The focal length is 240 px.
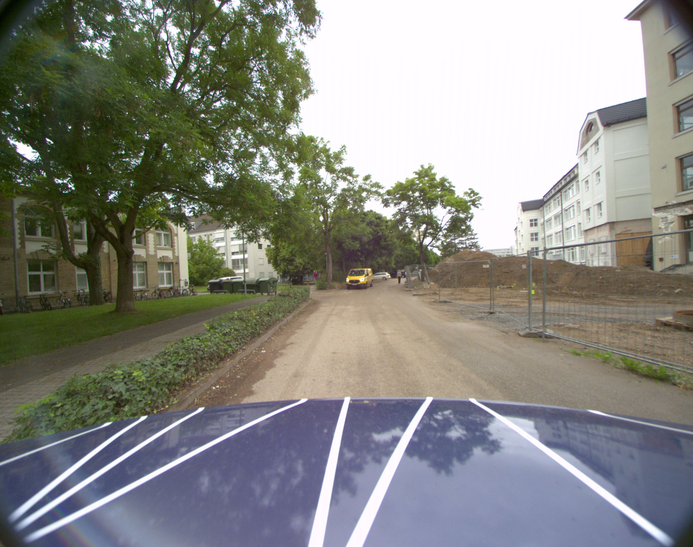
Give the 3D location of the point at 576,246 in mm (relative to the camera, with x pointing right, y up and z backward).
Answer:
(42466, 5536, -45119)

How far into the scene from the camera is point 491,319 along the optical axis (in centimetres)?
833

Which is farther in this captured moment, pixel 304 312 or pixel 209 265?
pixel 209 265

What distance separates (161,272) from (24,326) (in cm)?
1493

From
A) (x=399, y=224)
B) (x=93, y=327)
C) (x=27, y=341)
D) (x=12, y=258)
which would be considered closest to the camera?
(x=27, y=341)

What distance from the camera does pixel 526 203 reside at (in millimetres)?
68518

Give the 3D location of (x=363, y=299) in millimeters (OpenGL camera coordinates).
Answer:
(1021, -1478, -15870)

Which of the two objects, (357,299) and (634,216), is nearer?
(357,299)

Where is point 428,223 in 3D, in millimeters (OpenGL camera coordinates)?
(6906, 4529, -20851)

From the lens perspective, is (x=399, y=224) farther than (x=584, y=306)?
Yes

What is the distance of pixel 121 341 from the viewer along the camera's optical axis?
627cm

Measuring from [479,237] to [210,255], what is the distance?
244 ft

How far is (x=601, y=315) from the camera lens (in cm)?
810

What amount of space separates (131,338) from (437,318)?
30.9 ft

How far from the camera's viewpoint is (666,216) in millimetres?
18036

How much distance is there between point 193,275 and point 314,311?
33751 mm

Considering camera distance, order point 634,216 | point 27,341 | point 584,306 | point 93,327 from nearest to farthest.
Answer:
point 27,341, point 93,327, point 584,306, point 634,216

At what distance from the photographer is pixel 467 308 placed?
10.8m

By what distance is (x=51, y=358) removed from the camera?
5180 mm

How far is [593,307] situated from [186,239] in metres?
29.5

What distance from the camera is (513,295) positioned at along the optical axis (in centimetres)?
1363

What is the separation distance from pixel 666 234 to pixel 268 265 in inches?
2139

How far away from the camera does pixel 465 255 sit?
3533 cm
